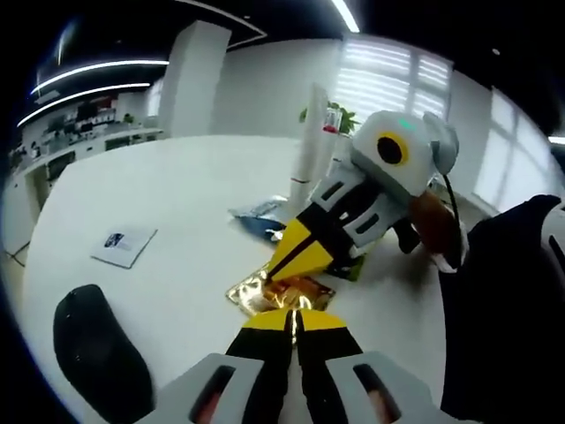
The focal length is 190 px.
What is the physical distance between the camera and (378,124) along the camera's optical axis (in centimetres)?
12.3

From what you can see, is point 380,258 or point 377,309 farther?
point 380,258

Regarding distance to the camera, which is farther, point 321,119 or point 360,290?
point 321,119

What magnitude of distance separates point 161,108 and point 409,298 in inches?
130.21

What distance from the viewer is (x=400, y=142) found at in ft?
0.377

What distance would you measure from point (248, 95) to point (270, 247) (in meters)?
3.366

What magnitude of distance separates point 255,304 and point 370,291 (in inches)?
3.97

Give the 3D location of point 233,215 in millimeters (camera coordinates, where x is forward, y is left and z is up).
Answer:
(217, 69, 9)

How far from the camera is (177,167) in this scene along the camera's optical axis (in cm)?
35.3

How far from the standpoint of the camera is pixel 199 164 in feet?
1.270

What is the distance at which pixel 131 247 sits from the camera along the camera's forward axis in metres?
0.129

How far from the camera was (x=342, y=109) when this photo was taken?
3.269 feet

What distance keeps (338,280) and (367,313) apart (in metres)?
0.041

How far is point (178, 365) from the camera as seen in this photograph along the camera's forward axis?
6.7cm

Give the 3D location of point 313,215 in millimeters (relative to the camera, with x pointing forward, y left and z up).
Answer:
(160, -19, 6)

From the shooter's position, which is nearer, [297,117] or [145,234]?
[145,234]

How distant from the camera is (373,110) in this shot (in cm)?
195.4
